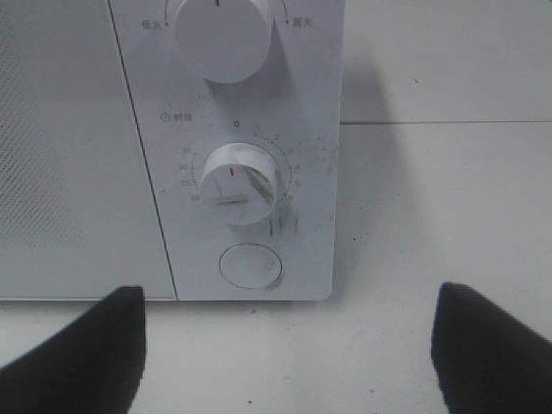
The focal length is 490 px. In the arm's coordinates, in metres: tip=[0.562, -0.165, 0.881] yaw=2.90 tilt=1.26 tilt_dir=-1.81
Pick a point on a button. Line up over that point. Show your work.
Button: at (249, 267)
Going straight down, the gripper lands: below the image
Gap right in the image ≈ -0.019 m
Gap up in the image ≈ 0.117 m
Image right, in the arm's axes = (cos(yaw), sin(yaw)) = (cos(2.90), sin(2.90)) = (-0.971, 0.239)
Image up, in the arm's axes = (-sin(yaw), cos(yaw)) = (-0.239, -0.971)
Move = gap right * image right + gap up * image up = -0.019 * (-0.971, 0.239) + 0.117 * (-0.239, -0.971) = (-0.010, -0.118) m
New position = tip + move = (0.562, -0.165) + (-0.010, -0.118) = (0.552, -0.283) m
Length of the move = sqrt((-0.010)^2 + (-0.118)^2) = 0.118 m
Lined up before moving (within 0.02 m)? 0.118 >= 0.02, so no
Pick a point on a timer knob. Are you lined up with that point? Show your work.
Timer knob: at (238, 181)
Going straight down, the gripper lands: below the image
Gap right in the image ≈ -0.021 m
Gap up in the image ≈ 0.104 m
Image right, in the arm's axes = (cos(yaw), sin(yaw)) = (cos(2.90), sin(2.90)) = (-0.971, 0.239)
Image up, in the arm's axes = (-sin(yaw), cos(yaw)) = (-0.239, -0.971)
Move = gap right * image right + gap up * image up = -0.021 * (-0.971, 0.239) + 0.104 * (-0.239, -0.971) = (-0.004, -0.106) m
New position = tip + move = (0.562, -0.165) + (-0.004, -0.106) = (0.558, -0.271) m
Length of the move = sqrt((-0.004)^2 + (-0.106)^2) = 0.106 m
Lined up (within 0.02 m)? 0.106 >= 0.02, so no
